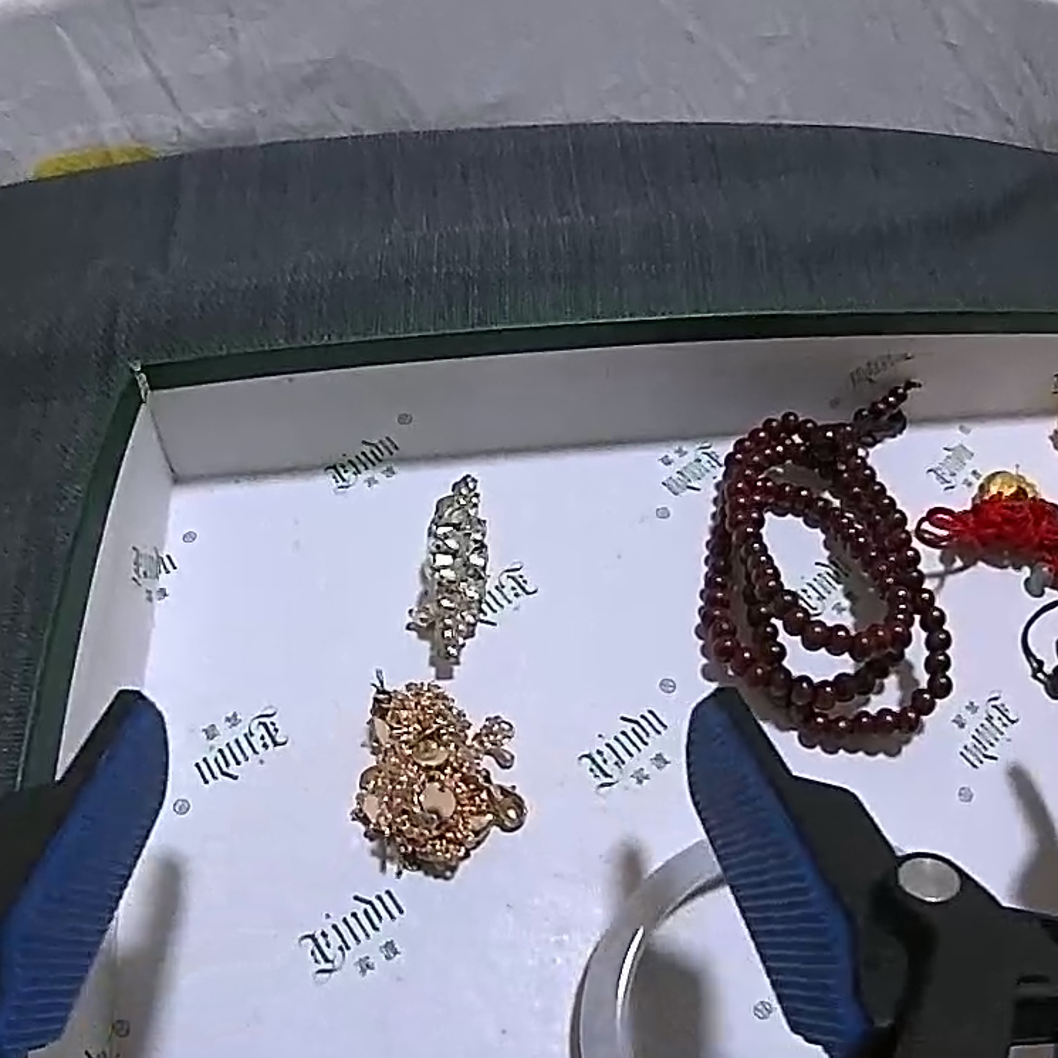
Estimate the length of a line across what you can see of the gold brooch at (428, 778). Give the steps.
Physical size ≈ 2.7 cm
Edges: (366, 769), (517, 793)
Size in pixels = √((517 - 366)² + (793 - 769)²) = 153 px
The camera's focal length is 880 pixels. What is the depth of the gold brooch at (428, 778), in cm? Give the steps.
Depth = focal length · physical size / size in pixels = 880 · 2.7 / 153 = 15.5 cm
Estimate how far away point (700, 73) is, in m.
0.357
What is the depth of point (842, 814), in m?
0.083
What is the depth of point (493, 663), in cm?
16.7
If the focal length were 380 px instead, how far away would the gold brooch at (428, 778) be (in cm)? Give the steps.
Depth = focal length · physical size / size in pixels = 380 · 2.7 / 153 = 6.7 cm
